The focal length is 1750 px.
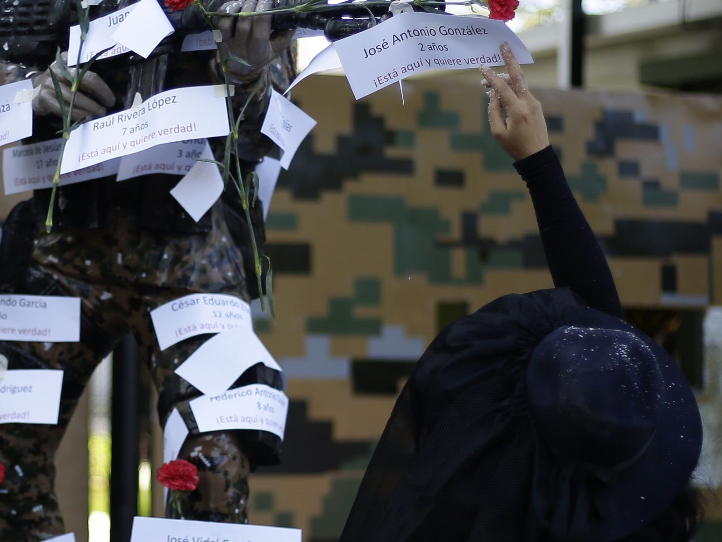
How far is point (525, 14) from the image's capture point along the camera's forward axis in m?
20.5

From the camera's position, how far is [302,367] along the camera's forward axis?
5438 mm

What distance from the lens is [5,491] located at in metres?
2.96

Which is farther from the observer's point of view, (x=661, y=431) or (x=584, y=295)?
(x=584, y=295)

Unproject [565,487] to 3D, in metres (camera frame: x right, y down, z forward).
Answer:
(0.21, 0.23, 1.88)

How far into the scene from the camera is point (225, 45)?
113 inches

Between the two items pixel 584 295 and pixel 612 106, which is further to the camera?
pixel 612 106

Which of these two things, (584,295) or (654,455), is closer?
(654,455)

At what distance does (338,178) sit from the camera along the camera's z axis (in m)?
5.54

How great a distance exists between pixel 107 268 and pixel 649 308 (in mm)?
3338

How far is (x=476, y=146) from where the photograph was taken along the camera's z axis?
5.76 meters

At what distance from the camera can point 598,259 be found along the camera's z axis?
231cm

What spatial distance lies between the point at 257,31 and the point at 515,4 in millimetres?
426

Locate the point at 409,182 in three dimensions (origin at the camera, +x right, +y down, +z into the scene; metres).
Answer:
(0.15, -0.28, 5.64)

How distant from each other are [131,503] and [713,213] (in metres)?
2.21

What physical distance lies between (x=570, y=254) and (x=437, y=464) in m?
0.46

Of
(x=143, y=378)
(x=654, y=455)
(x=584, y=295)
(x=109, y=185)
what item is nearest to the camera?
(x=654, y=455)

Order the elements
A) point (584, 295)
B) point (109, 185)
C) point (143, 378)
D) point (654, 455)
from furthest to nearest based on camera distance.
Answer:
point (143, 378), point (109, 185), point (584, 295), point (654, 455)

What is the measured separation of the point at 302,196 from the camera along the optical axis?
18.0 ft

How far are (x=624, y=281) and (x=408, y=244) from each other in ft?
2.46

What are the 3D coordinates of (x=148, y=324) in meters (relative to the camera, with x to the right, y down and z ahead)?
(-0.37, 0.09, 3.02)

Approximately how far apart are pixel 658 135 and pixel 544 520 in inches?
169

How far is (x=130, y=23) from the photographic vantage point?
279 cm
